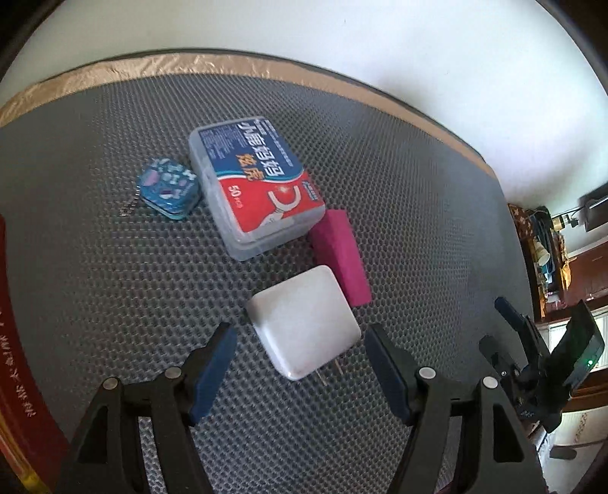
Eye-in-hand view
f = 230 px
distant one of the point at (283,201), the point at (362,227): the point at (362,227)
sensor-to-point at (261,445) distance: 12 cm
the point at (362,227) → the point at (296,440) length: 17 cm
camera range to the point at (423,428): 5 cm
